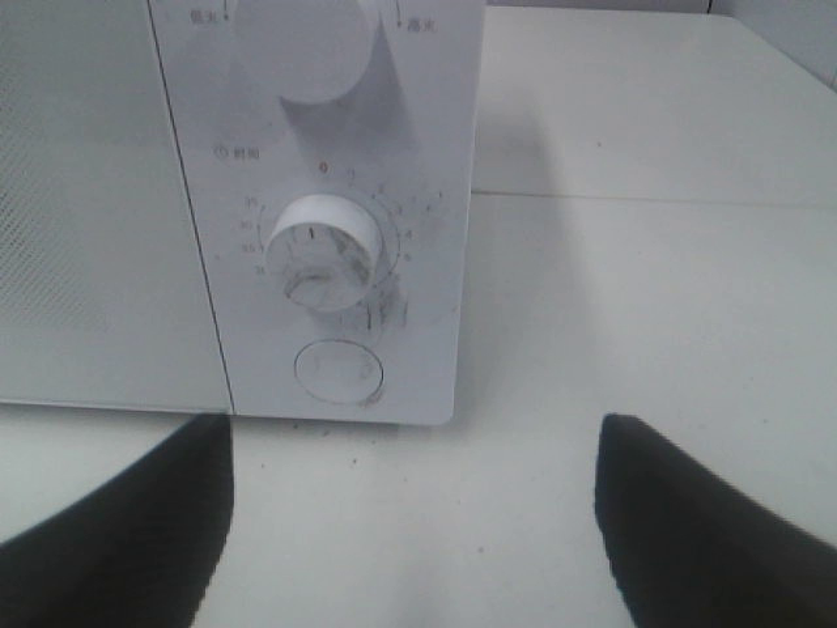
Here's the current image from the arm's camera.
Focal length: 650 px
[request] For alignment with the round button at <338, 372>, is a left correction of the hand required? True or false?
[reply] True.
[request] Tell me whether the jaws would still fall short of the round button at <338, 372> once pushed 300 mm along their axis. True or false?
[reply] False.
